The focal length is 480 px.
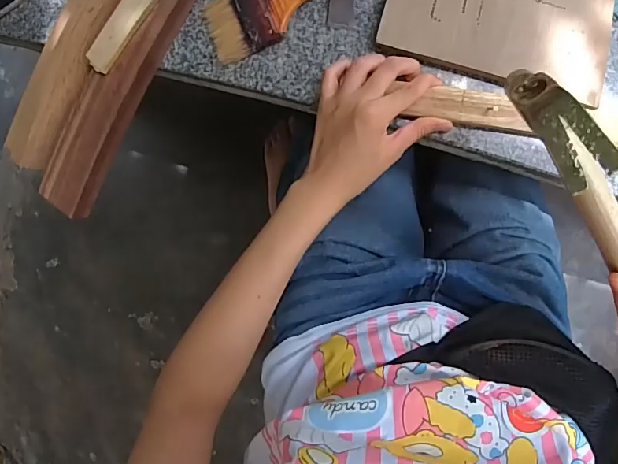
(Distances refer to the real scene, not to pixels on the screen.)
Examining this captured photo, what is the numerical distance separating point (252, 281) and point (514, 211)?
300 millimetres

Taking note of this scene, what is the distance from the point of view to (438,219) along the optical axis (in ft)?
1.829

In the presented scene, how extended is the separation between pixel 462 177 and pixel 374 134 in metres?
0.186

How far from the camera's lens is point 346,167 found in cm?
39.3

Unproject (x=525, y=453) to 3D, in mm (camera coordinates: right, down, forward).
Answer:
(136, 149, 270)

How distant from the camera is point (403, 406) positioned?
314 millimetres

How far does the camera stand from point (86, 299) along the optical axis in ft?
3.753

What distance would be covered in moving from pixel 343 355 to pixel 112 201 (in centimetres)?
85.9

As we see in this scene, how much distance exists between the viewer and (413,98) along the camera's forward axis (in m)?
0.387

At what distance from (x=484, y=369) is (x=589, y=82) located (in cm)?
27.7

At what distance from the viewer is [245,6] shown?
418mm

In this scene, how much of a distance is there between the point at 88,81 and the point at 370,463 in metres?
0.416

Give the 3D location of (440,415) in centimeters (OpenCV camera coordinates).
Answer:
(8.6, 12.7, 30.4)

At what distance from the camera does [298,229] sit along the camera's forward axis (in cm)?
40.4

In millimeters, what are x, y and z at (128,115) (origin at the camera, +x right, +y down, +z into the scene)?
(-180, -110, 440)

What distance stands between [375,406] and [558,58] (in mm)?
338

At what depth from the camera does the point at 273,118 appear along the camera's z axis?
1.011 m

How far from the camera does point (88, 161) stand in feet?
1.420
